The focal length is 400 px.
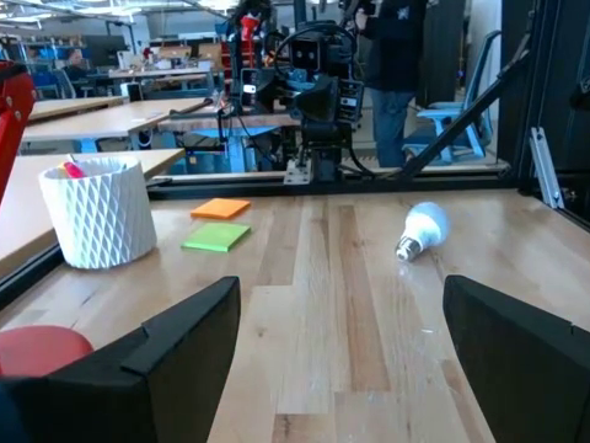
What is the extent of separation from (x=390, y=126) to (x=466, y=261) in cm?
187.0

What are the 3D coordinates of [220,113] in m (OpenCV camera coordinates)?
(-0.364, -0.530, 1.982)

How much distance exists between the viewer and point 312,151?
0.730 metres

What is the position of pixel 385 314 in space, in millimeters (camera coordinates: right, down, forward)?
(87, 89, 377)

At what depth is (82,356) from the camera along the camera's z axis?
0.310 meters

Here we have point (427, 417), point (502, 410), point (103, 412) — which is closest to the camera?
point (103, 412)

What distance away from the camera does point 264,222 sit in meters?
0.628

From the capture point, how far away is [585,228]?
1.726 feet

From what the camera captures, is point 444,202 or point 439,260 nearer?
point 439,260

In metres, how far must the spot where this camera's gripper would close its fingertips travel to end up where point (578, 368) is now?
0.058

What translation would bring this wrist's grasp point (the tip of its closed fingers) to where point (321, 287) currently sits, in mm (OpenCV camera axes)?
(15, 52, 325)

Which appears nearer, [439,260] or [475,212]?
[439,260]

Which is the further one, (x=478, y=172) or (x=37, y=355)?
(x=478, y=172)

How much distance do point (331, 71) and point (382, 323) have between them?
1.258 ft

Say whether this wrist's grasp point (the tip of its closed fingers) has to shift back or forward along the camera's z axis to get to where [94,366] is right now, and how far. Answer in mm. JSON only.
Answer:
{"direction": "back", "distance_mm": 48}

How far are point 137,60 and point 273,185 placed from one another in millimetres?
3809

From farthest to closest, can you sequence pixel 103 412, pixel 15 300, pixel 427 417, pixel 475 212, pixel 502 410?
pixel 475 212 → pixel 15 300 → pixel 427 417 → pixel 502 410 → pixel 103 412

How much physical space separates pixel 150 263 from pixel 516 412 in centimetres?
50.1

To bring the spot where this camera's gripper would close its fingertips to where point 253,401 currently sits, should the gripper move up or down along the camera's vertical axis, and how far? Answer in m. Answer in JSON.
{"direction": "down", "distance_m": 0.110}

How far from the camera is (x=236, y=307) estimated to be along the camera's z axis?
0.332ft

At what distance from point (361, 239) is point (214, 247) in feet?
0.660

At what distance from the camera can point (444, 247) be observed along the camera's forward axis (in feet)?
1.644

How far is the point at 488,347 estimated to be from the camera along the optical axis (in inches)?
3.28

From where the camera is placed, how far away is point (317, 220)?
618 millimetres

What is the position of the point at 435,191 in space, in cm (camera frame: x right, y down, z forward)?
(25.7, -5.5, 71.7)

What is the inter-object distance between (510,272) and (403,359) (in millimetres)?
199

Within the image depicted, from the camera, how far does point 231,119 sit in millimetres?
1994
